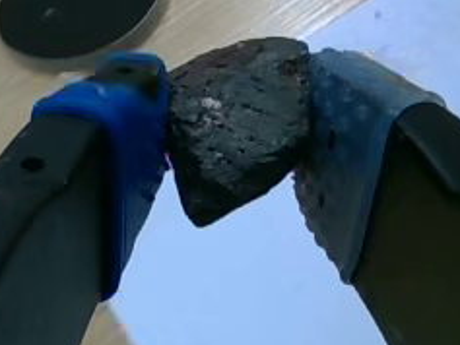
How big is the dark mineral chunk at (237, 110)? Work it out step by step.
Real span ≈ 2.6 cm
Edges: (236, 46), (240, 206)
Span in the image = √((240 - 236)² + (206 - 46)²) = 160 px
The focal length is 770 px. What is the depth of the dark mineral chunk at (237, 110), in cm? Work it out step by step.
Depth = focal length · real span / span in the image = 770 · 2.6 / 160 = 12.5 cm
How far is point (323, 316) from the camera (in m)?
0.269
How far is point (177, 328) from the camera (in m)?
0.278
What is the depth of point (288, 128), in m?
0.121
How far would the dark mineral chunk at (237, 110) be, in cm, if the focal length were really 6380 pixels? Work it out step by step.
Depth = focal length · real span / span in the image = 6380 · 2.6 / 160 = 103.7 cm
